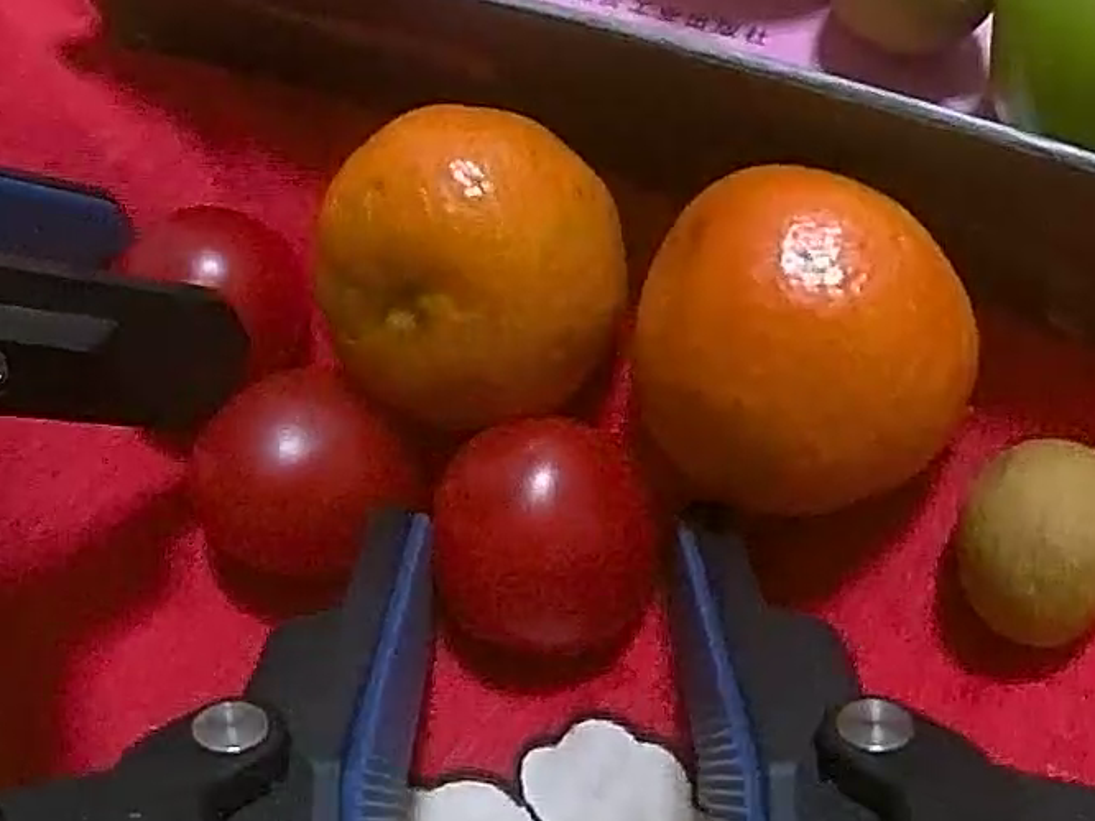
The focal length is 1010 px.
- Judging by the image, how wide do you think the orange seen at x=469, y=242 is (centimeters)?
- Best guess: 3.9 centimeters.
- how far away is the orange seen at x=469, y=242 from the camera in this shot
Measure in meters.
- The orange seen at x=469, y=242 sits about 0.117 meters away.
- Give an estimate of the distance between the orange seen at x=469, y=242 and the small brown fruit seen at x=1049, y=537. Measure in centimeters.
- My estimate is 7.4 centimeters.
